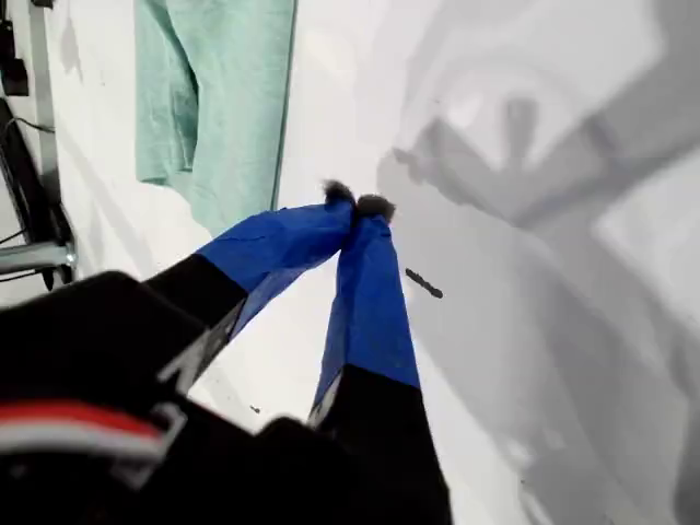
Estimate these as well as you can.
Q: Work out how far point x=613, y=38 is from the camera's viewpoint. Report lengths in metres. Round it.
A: Approx. 0.11 m
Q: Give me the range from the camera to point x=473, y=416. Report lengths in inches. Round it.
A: Approx. 6 in
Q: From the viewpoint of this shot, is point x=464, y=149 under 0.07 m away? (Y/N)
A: N
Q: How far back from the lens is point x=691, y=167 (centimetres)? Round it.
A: Approx. 10 cm
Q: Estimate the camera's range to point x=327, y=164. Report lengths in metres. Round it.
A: Approx. 0.19 m
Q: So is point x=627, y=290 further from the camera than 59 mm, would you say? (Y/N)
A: Y
